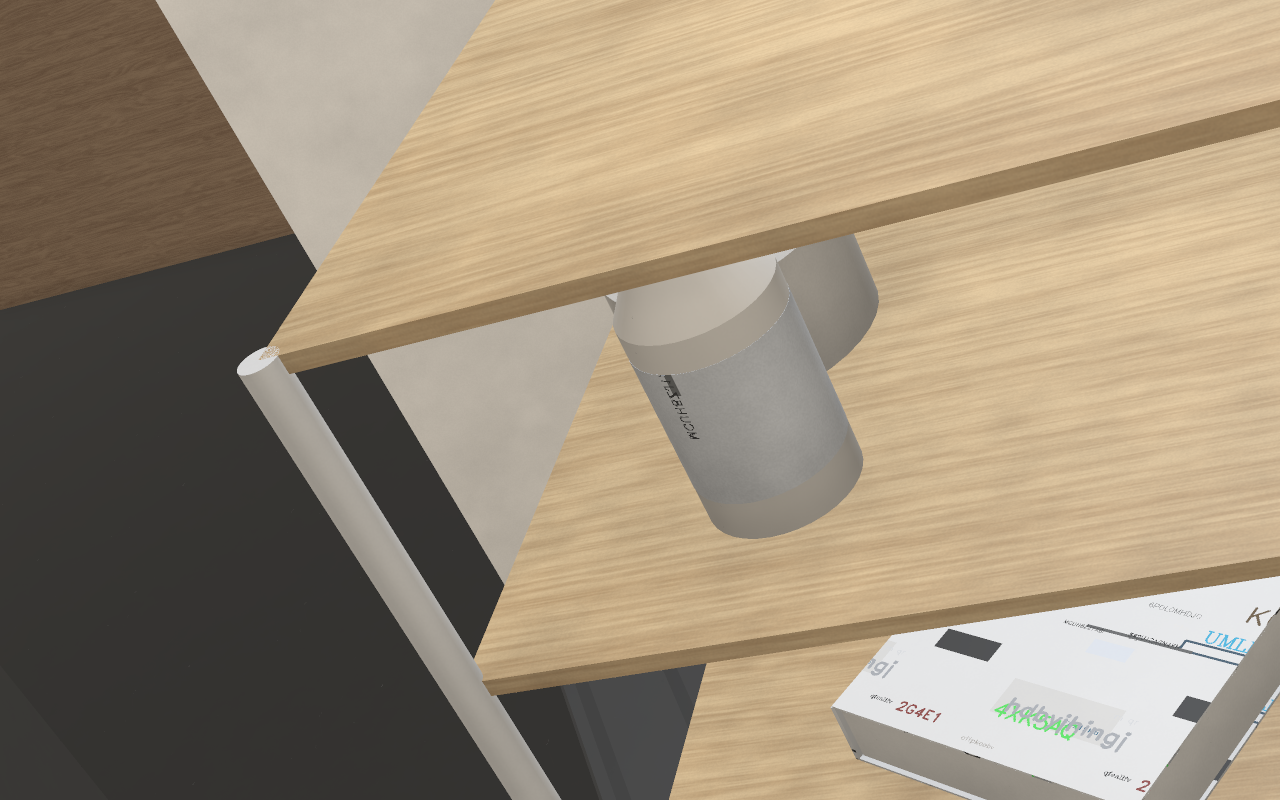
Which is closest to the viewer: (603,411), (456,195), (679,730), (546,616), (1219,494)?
(1219,494)

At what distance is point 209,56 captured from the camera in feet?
3.095

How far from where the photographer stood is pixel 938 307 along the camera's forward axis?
0.662 meters

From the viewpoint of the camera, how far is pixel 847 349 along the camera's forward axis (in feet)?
2.170

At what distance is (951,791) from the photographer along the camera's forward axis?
2.152ft

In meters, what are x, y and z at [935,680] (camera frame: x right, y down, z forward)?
(0.106, 0.101, 0.664)

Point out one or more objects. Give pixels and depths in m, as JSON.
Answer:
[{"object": "bottle", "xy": [741, 396], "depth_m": 0.564}]

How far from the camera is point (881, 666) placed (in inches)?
26.82

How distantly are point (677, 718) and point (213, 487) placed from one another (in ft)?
7.765

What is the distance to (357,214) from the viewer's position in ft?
1.946

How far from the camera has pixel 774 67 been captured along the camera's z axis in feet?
1.801

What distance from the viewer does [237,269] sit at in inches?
157.99

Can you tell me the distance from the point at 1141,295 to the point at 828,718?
20.8 cm

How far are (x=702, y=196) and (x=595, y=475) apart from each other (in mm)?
190

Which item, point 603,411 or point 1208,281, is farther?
point 603,411

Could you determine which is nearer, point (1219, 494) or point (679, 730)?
point (1219, 494)

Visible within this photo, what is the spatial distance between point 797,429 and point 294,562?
2.399 metres

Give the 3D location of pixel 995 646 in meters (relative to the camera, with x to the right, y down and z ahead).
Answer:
(0.128, 0.089, 0.665)
